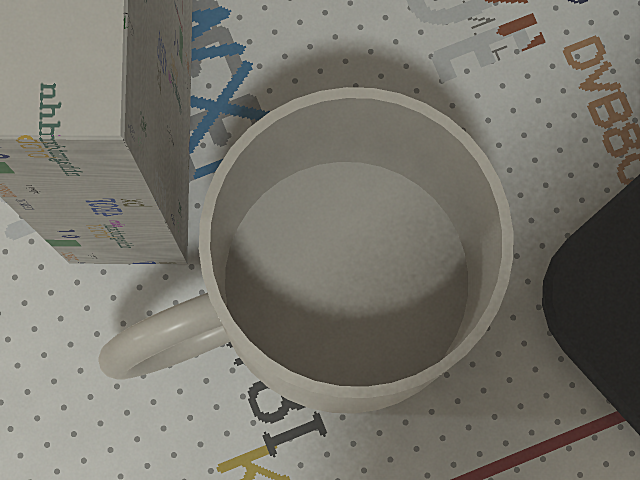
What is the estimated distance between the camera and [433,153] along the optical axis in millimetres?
440

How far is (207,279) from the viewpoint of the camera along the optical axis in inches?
15.75

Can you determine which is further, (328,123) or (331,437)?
(331,437)

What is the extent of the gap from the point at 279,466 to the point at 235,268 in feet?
0.211

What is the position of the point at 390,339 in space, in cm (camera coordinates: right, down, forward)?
(2.2, 3.2, 48.0)

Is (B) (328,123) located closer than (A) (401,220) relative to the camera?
Yes

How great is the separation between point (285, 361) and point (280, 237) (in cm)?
4.0

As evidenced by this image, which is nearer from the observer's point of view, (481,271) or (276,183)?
(481,271)

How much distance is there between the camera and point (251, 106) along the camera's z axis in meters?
0.496

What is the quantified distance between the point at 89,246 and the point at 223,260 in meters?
0.043

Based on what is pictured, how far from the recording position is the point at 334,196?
48.8cm

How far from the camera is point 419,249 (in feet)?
1.592

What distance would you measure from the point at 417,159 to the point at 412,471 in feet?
0.327

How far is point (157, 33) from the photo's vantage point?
14.98 inches

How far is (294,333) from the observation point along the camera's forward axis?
0.480 meters

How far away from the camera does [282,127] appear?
0.419 m

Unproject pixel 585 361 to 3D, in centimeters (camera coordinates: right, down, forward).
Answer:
(8.3, 3.8, 47.5)

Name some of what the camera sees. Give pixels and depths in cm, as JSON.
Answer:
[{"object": "mug", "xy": [340, 254], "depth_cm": 48.5}]
